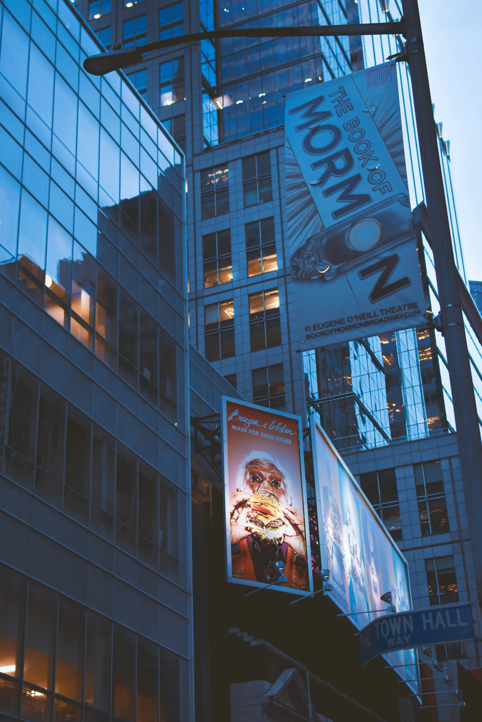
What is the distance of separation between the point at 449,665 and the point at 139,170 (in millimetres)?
44031

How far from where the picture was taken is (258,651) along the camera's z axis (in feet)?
117

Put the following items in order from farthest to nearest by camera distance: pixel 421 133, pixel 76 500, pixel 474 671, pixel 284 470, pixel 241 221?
pixel 241 221 → pixel 474 671 → pixel 284 470 → pixel 76 500 → pixel 421 133

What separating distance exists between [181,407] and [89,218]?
26.4 ft

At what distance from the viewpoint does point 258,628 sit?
38927 mm

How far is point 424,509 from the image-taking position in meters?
70.4

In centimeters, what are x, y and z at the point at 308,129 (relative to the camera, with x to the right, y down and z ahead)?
(133, -458, 1846)

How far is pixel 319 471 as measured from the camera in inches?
1667

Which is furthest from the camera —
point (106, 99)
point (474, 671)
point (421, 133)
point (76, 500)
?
point (474, 671)

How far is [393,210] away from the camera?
16.6m

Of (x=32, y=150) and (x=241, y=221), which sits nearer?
(x=32, y=150)

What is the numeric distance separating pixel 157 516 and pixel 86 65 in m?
19.5

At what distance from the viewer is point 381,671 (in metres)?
53.3

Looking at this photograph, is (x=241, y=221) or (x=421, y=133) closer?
(x=421, y=133)

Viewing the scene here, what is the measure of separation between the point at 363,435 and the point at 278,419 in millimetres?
36576

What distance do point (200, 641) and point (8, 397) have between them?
16.9m

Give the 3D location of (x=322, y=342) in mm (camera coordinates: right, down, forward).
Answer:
(1425, -327, 16388)

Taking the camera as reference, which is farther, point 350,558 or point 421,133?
point 350,558

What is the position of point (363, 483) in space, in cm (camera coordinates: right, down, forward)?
(959, 959, 7329)

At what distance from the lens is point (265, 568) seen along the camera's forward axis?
120 ft

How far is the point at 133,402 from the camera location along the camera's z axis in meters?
29.3

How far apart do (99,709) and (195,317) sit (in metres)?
53.6

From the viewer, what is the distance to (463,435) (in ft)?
30.2
